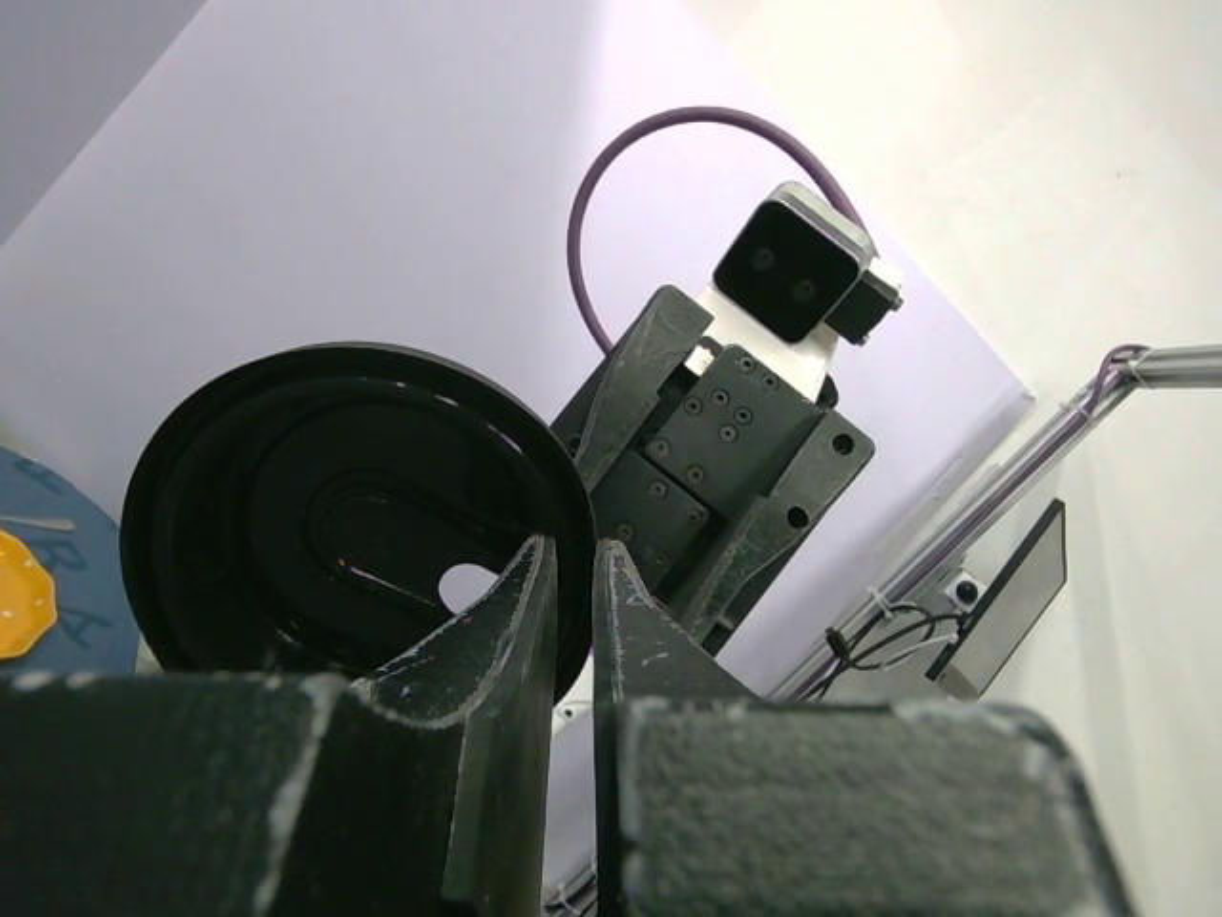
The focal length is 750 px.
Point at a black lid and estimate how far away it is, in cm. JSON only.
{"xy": [308, 497], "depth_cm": 14.4}
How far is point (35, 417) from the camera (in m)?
0.877
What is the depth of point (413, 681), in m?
0.078
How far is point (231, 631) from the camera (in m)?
0.152
